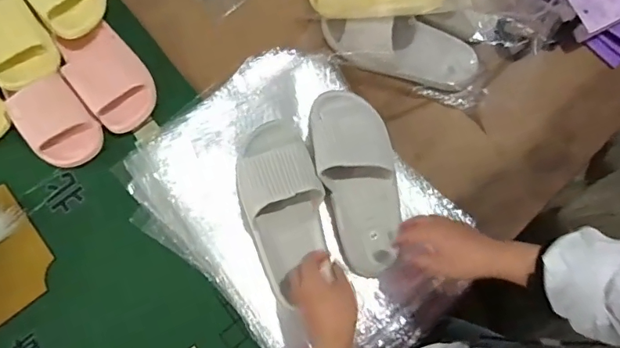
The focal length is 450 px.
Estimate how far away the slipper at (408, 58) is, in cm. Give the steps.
Edge pixels: (320, 24), (478, 67)
Physical size across the view ≈ 26.8 cm
Size in the image = √((478 - 320)² + (67 - 24)²) = 164 px
Depth = focal length × physical size / size in the image = 450 × 26.8 / 164 = 73.5 cm
